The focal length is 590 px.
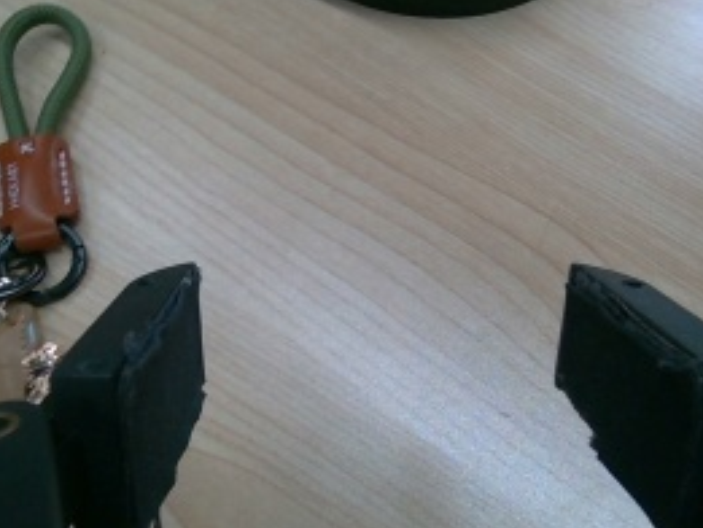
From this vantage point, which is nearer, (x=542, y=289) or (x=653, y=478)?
(x=653, y=478)

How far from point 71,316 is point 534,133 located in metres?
0.169

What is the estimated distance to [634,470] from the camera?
8.2 cm

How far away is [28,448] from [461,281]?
14.6cm

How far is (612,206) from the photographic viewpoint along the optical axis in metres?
0.202

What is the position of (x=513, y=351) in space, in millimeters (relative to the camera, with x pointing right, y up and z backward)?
(49, -27, -179)

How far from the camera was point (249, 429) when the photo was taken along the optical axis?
6.53 inches

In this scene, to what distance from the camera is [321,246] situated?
19.1 centimetres

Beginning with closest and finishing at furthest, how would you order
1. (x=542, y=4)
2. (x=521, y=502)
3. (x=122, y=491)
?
(x=122, y=491) → (x=521, y=502) → (x=542, y=4)

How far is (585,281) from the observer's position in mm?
96

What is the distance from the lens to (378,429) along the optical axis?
0.167 metres

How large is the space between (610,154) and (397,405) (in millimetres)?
119

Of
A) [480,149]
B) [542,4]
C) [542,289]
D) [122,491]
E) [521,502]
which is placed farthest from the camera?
[542,4]

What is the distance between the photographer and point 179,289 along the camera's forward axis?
3.52 inches

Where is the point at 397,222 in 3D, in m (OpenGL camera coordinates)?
(0.015, 0.014, -0.196)

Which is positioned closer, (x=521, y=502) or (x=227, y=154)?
(x=521, y=502)

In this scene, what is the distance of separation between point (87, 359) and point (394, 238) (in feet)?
0.441

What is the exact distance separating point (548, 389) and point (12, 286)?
16.3cm

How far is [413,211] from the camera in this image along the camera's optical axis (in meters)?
0.198

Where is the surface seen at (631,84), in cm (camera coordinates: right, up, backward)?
(10.6, 6.8, -22.5)

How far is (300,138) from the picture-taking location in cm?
20.9

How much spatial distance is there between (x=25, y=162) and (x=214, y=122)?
2.53 inches

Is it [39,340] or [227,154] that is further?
[227,154]
